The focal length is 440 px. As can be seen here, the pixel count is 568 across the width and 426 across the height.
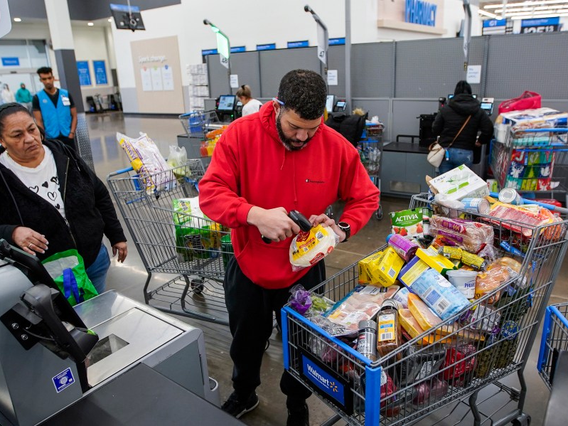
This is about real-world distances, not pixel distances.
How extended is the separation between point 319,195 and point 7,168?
144 centimetres

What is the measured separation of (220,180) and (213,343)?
1.70m

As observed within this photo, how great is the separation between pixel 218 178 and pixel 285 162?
0.88 feet

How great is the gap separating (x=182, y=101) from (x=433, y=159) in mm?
13826

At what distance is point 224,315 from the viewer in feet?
10.9

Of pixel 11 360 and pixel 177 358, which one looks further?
pixel 177 358

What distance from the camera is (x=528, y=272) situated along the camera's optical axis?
5.89 feet

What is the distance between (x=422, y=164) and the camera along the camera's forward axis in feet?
19.7

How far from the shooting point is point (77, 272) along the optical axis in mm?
1990

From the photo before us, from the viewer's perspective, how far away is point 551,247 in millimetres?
1841

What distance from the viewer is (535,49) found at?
18.8 ft

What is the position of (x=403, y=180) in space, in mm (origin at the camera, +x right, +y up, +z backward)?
(1674, 458, -6228)

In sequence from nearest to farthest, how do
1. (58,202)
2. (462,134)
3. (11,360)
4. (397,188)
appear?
1. (11,360)
2. (58,202)
3. (462,134)
4. (397,188)

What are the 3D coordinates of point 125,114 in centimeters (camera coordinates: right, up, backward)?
(-726, 450, -2035)

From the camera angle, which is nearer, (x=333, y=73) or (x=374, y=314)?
(x=374, y=314)

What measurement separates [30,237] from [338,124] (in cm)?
430

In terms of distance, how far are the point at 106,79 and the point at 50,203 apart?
23.0 m

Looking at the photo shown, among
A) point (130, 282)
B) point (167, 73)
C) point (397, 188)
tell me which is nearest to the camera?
point (130, 282)

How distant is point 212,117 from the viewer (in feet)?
26.7

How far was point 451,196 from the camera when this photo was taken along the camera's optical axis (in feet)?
6.92

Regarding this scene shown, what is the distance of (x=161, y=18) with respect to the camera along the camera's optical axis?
55.1 feet

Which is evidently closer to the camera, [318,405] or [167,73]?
[318,405]

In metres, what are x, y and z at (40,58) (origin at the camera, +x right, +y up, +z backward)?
(-11.85, 7.50, -21.58)
